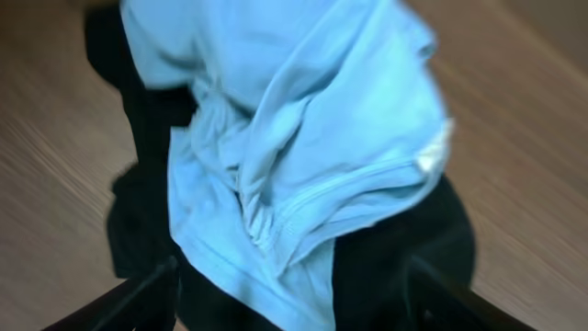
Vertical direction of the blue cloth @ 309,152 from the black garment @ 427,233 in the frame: up
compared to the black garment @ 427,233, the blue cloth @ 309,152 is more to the left in this shot.
